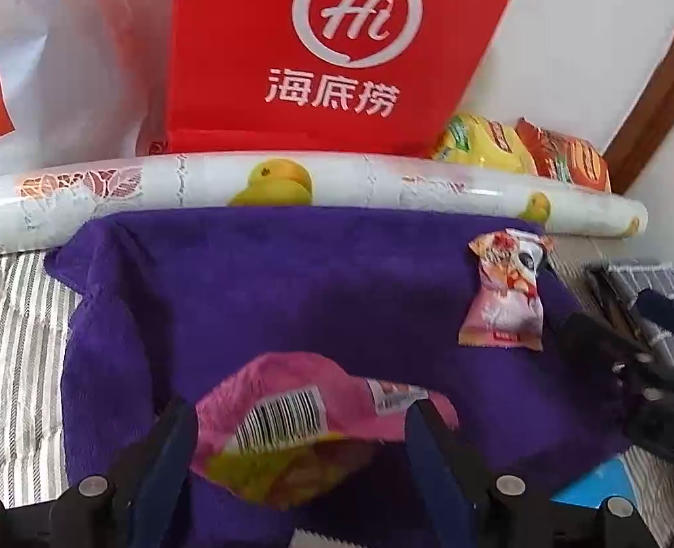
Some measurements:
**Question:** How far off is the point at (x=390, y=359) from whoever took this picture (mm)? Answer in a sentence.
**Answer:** In camera coordinates, the point at (x=390, y=359) has a depth of 239mm.

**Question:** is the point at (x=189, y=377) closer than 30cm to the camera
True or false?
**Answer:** True.

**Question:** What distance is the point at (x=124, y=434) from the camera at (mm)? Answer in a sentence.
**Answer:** The camera is separated from the point at (x=124, y=434) by 138mm.

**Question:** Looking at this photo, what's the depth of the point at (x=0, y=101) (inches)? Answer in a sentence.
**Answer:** From the lens, the point at (x=0, y=101) is about 6.0in away.

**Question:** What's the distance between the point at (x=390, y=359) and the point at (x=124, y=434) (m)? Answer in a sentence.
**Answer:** The Euclidean distance from the point at (x=390, y=359) to the point at (x=124, y=434) measures 0.157m.

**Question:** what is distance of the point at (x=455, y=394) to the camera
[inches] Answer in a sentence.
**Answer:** The range from the camera to the point at (x=455, y=394) is 9.3in.

